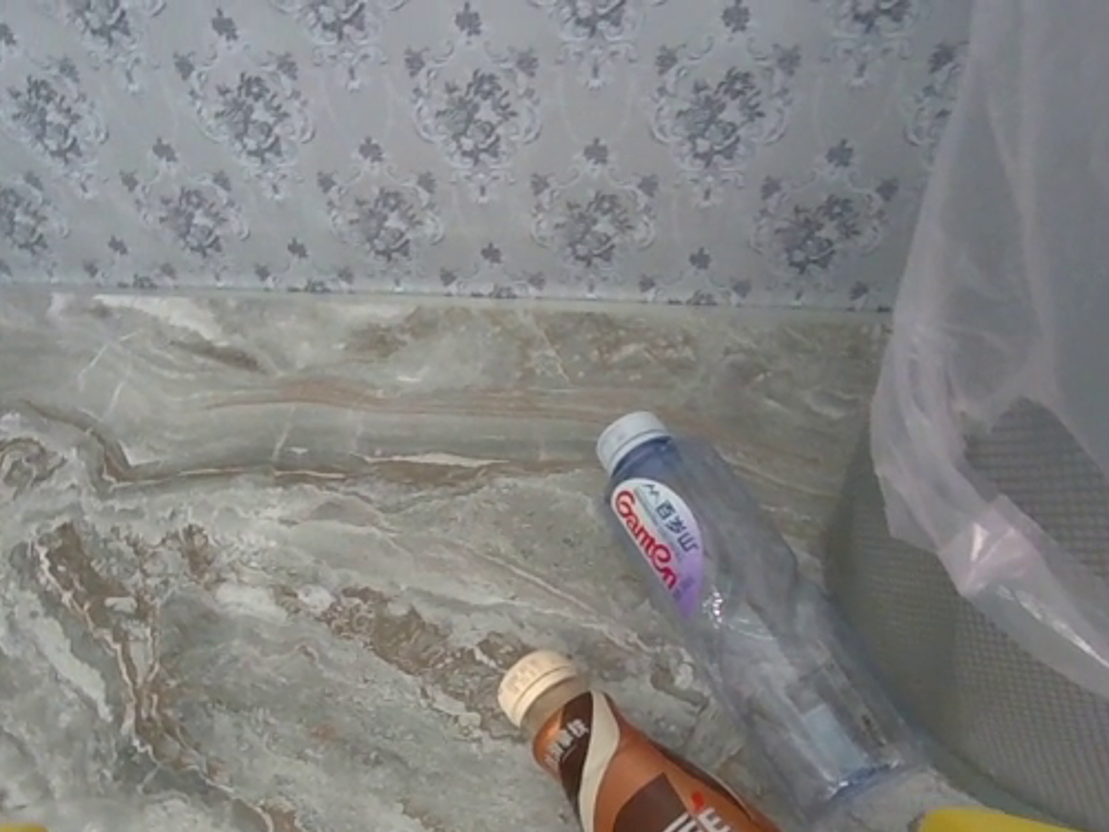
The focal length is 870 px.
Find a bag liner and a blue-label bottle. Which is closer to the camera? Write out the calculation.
Bag liner: pixel (1094, 288), depth ≈ 16.1 cm
Blue-label bottle: pixel (740, 598), depth ≈ 32.4 cm
Comparison: 16.1 < 32.4
Answer: bag liner
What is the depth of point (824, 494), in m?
0.403
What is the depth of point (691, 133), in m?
0.412
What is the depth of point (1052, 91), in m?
0.165
